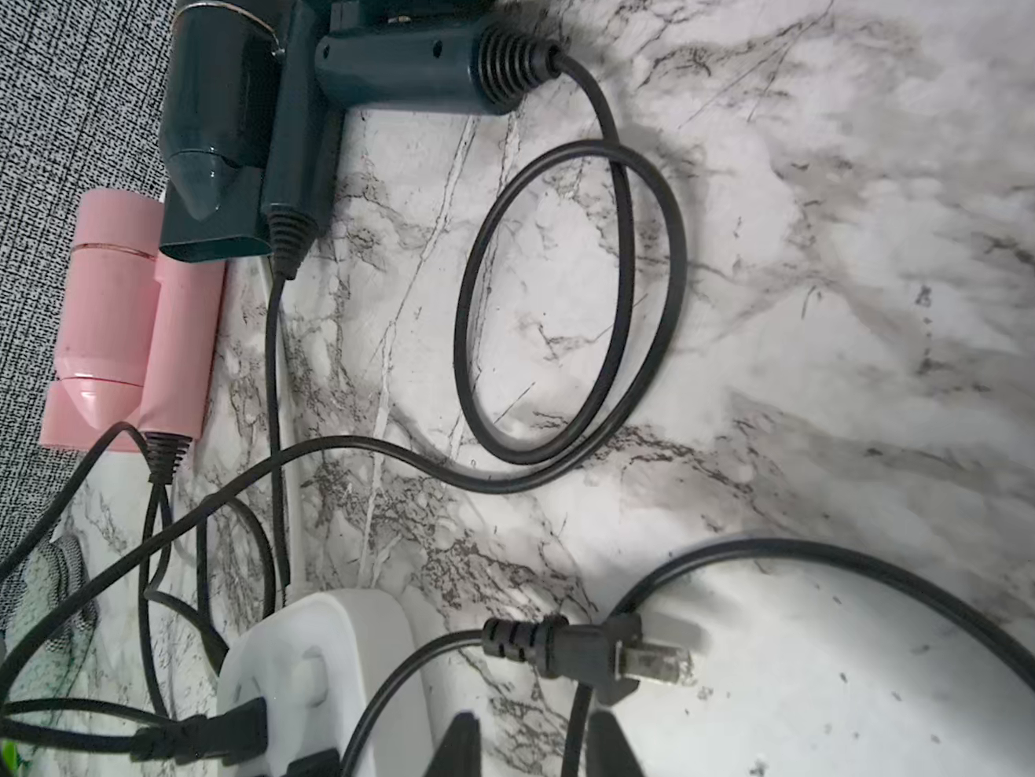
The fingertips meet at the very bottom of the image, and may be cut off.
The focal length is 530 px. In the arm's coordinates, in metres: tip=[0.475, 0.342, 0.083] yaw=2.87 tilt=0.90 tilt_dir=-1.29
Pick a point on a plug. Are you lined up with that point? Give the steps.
Plug: pixel (603, 656)
Going straight down, the gripper lands at: (667, 699)
Gap right in the image ≈ -0.008 m
Gap up in the image ≈ 0.011 m
Image right, in the arm's axes = (cos(yaw), sin(yaw)) = (cos(2.87), sin(2.87)) = (-0.963, 0.268)
Image up, in the arm's axes = (-sin(yaw), cos(yaw)) = (-0.268, -0.963)
Move = gap right · image right + gap up · image up = -0.008 · (-0.963, 0.268) + 0.011 · (-0.268, -0.963) = (0.005, -0.013) m
New position = tip + move = (0.475, 0.342) + (0.005, -0.013) = (0.480, 0.329) m
Distance to move = √(0.005² + (-0.013)²) = 0.014 m
Lined up (within 0.02 m)? 0.014 < 0.02, so yes
